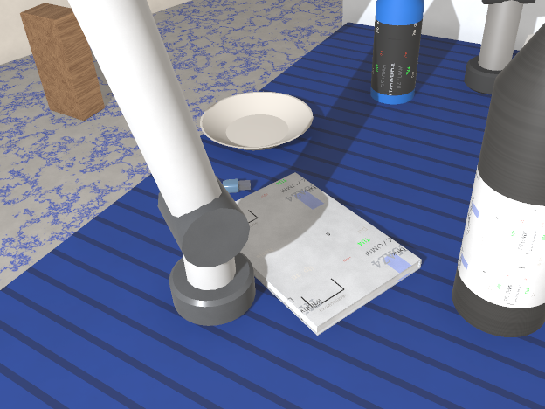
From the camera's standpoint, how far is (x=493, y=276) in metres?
0.512

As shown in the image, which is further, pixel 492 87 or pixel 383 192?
pixel 492 87

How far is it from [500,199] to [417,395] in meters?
0.180

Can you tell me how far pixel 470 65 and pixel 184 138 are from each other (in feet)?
2.031

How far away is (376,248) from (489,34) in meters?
0.442

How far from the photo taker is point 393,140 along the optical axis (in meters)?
0.822

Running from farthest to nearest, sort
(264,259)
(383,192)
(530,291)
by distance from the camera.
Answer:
1. (383,192)
2. (264,259)
3. (530,291)

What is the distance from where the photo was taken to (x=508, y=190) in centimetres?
45.8

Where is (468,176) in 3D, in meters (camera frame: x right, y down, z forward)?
(0.249, -0.036, 0.747)

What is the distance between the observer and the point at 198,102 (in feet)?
7.376

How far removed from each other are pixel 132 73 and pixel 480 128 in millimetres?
582

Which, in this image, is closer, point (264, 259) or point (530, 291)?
point (530, 291)

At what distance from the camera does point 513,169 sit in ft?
1.464

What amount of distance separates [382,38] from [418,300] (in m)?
0.426

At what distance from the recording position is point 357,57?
3.426 ft

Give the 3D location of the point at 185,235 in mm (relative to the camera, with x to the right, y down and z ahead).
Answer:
(-74, 26, 495)

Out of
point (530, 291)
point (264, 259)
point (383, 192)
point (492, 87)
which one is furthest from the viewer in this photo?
point (492, 87)

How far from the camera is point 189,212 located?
500 millimetres

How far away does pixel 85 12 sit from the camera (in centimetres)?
37.8

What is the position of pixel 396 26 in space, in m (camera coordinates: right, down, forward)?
(0.176, -0.252, 0.827)

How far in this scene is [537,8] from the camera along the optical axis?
980 millimetres

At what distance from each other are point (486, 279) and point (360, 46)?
0.666 meters
